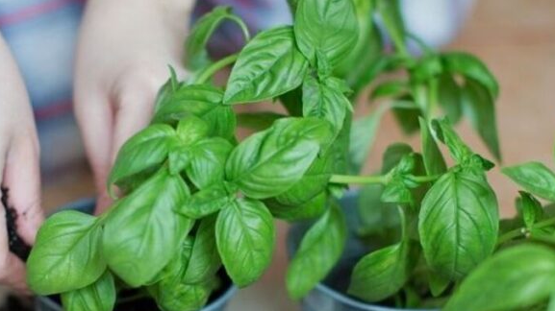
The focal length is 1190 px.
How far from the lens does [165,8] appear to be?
1061 millimetres

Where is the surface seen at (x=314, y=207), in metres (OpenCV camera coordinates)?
(0.03, 0.04, 0.87)

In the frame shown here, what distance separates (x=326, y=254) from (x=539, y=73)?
78cm

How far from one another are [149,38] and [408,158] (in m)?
0.27

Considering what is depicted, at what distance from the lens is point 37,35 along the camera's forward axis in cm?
128

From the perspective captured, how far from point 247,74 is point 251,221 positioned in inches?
3.9

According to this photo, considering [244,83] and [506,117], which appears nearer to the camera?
[244,83]

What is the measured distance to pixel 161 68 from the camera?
3.19 ft

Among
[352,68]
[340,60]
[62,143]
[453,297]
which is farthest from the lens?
[62,143]

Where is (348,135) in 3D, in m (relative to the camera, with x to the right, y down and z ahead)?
(0.05, -0.02, 0.91)

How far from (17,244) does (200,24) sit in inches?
8.9

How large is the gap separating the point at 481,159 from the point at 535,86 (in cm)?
76

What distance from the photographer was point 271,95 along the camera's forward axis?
0.81 metres

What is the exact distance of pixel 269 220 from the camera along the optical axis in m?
0.80

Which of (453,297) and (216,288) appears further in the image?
(216,288)

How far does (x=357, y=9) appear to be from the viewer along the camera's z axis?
1029 mm

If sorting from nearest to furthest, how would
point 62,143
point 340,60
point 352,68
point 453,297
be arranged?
point 453,297, point 340,60, point 352,68, point 62,143

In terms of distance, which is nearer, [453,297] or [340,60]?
[453,297]

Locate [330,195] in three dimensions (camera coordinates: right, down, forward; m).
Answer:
(0.04, 0.03, 0.90)

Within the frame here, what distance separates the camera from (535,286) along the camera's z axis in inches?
26.9

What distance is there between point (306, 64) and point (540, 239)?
0.65 feet

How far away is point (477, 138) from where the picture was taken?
58.1 inches

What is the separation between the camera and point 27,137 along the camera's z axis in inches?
36.8
